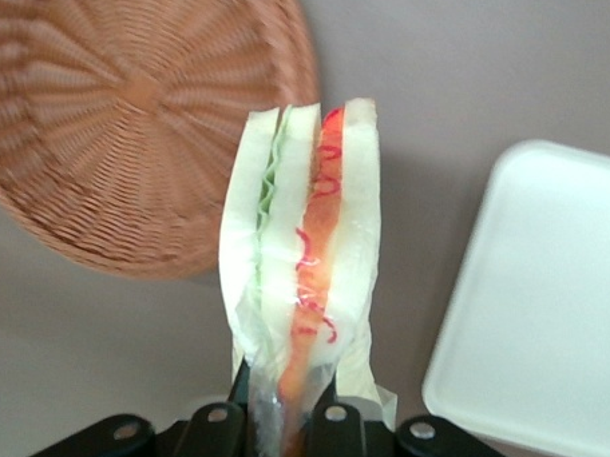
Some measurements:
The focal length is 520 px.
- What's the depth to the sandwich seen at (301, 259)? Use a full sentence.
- The sandwich seen at (301, 259) lies at roughly 13.8 cm from the camera.
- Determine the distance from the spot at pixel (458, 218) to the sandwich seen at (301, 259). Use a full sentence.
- A straight line from the spot at pixel (458, 218) to the sandwich seen at (301, 259) would be 31.5 cm long.
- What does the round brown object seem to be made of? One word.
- Wicker
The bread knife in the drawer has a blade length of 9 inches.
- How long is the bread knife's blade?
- The bread knife's blade is 9 inches long.
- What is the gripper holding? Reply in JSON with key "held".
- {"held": "sandwich"}
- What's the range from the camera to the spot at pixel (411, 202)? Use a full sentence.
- Judging by eye, the spot at pixel (411, 202) is 42.8 cm from the camera.
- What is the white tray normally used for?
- Holding or serving food
